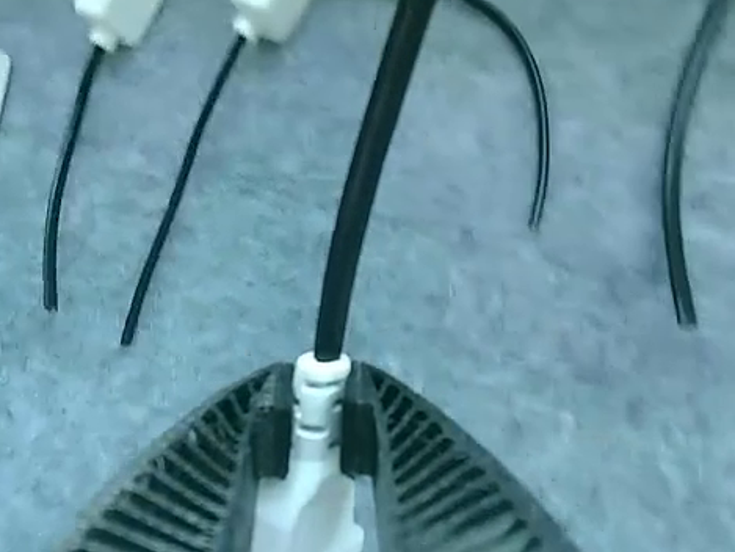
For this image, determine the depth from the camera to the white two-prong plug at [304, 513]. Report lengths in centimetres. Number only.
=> 13.0
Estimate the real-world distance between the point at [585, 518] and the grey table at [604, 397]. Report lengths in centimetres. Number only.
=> 3.6
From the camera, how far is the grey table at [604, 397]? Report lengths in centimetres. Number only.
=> 22.0
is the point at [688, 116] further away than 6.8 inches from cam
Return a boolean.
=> True
